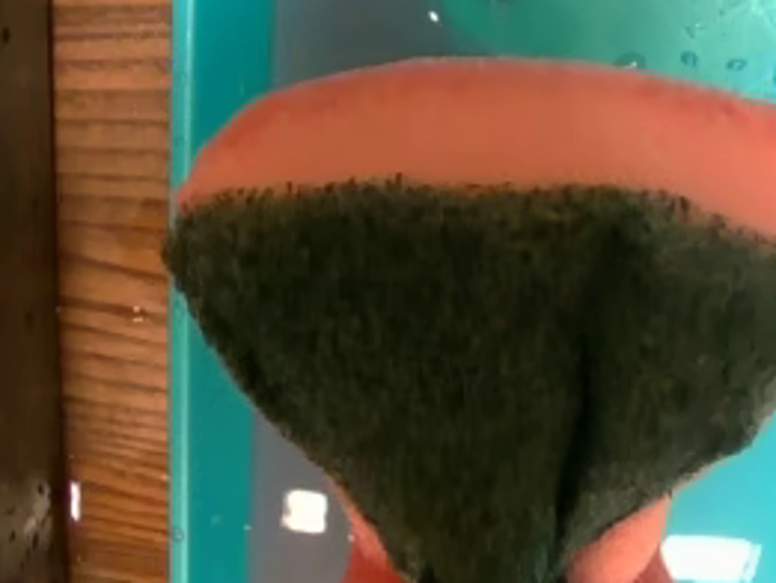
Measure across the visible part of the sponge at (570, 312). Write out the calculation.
Actual size ~ 4.6 cm
Opposite edges: (368, 73), (702, 468)
Size in the image = sqrt((702 - 368)**2 + (468 - 73)**2) = 517 px
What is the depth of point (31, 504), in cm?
20.0
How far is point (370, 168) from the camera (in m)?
0.08
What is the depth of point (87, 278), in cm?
20.0
